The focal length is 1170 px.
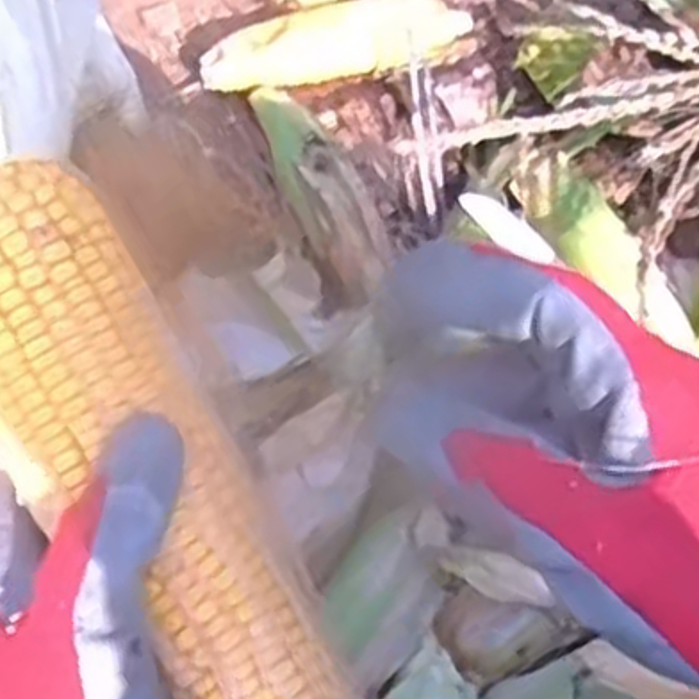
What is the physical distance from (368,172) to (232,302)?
199 mm

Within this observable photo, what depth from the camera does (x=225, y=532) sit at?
1.027ft

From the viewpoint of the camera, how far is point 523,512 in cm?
26.3

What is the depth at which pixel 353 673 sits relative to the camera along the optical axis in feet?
2.222

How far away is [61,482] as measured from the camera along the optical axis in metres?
0.310

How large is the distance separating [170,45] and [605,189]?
0.374 meters

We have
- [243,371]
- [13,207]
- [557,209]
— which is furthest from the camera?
[557,209]

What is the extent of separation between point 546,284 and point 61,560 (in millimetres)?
139

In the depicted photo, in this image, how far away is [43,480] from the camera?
12.35 inches

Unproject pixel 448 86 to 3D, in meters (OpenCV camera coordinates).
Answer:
(0.080, -0.212, 0.953)

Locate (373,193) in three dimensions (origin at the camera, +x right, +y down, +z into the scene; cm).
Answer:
(1.8, -11.8, 89.4)

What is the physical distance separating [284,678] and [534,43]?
717mm

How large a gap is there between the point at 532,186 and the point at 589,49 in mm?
118

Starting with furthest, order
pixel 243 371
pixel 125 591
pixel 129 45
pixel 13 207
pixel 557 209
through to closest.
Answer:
1. pixel 129 45
2. pixel 557 209
3. pixel 243 371
4. pixel 13 207
5. pixel 125 591

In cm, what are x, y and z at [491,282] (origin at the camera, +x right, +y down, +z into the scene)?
(3.7, -1.7, 30.7)

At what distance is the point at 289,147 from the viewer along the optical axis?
0.868 m

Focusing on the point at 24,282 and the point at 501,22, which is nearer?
the point at 24,282

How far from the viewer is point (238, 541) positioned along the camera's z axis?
1.033 feet

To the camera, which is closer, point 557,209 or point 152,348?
point 152,348

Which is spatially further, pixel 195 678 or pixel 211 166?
pixel 211 166

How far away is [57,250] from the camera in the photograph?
1.034ft

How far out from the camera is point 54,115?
0.336 metres

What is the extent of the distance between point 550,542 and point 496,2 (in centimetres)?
83.8
